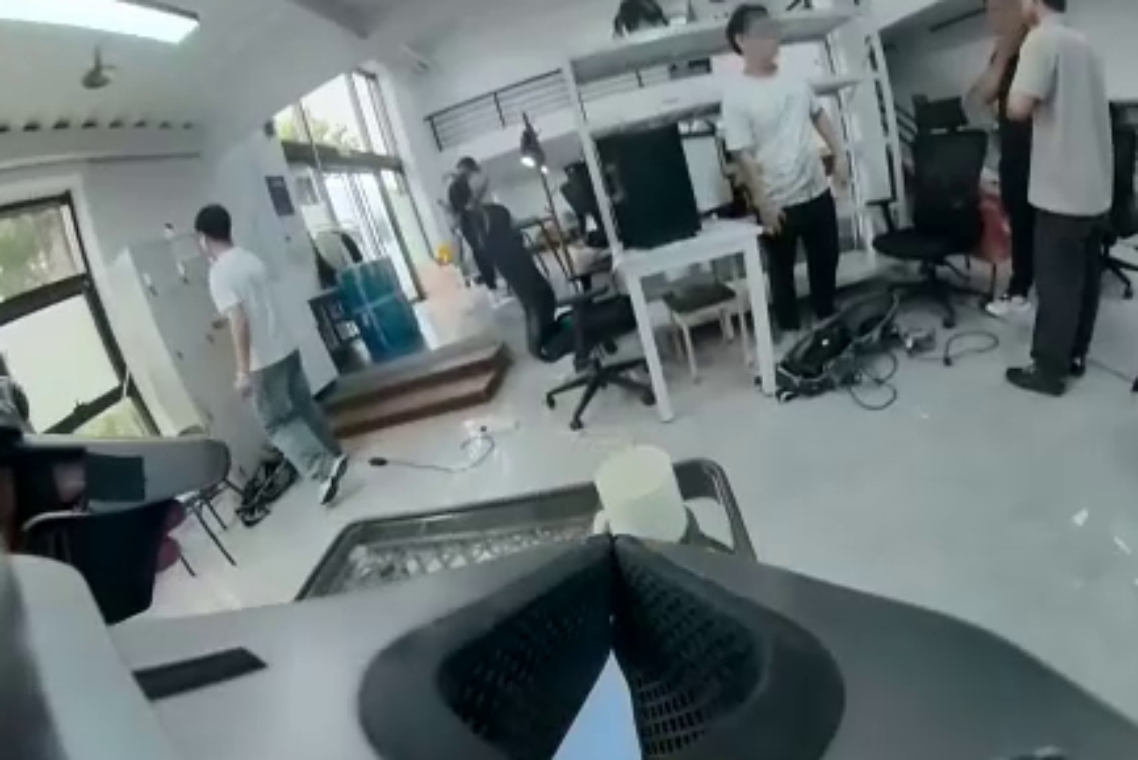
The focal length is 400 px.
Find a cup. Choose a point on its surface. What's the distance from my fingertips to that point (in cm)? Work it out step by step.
Where the fingertips would meet: at (595, 533), depth ≈ 10.7 cm
Cup: at (639, 490), depth ≈ 37.6 cm
Forward = object depth − fingertip depth = 37.6 − 10.7 = 26.9 cm
Right of the fingertips ≈ 2.7 cm
Down from the fingertips ≈ 8.8 cm
Straight-line distance = √(forward² + right² + down²) = √(26.9² + 2.7² + 8.8²) = 28.4 cm
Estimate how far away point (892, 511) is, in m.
1.033
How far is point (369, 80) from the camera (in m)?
5.437
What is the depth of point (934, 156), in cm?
183.9
